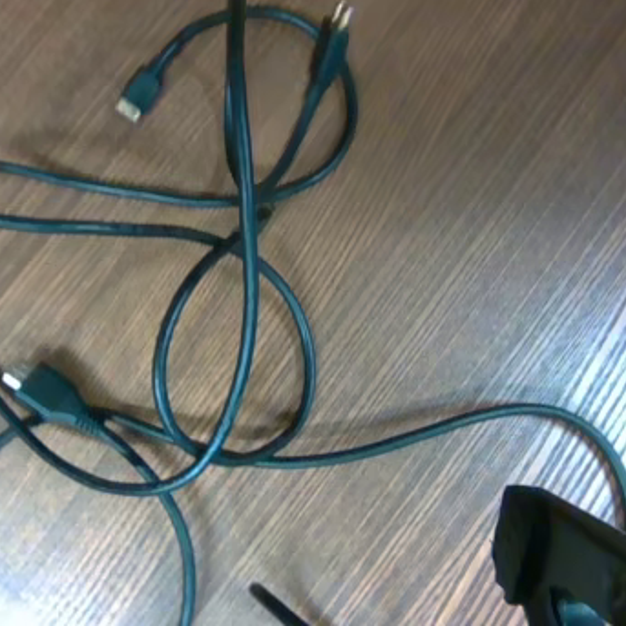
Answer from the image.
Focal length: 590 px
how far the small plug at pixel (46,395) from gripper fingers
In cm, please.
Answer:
20.2 centimeters
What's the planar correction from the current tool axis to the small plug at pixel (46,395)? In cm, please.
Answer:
left 8.5 centimeters, down 8.7 centimeters
